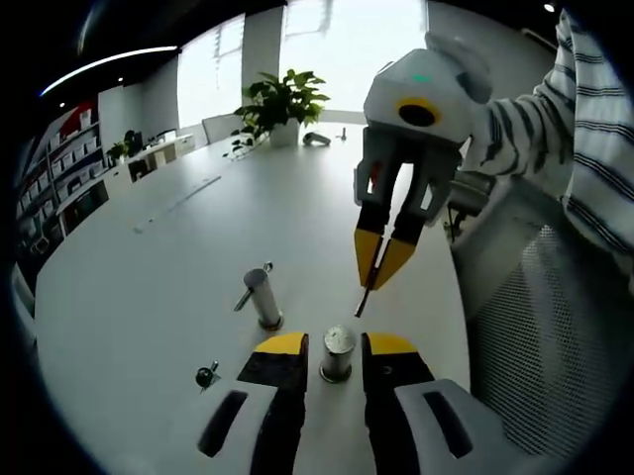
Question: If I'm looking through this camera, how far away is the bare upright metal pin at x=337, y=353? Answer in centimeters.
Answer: 10.9

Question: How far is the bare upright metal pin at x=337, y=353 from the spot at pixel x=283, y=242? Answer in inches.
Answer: 8.2

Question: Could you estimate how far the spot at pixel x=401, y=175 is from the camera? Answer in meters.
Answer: 0.553

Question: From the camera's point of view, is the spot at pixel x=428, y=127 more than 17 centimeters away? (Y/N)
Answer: N

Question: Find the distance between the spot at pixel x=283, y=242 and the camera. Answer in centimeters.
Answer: 29.3

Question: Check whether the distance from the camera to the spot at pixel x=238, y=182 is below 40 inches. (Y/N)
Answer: Y

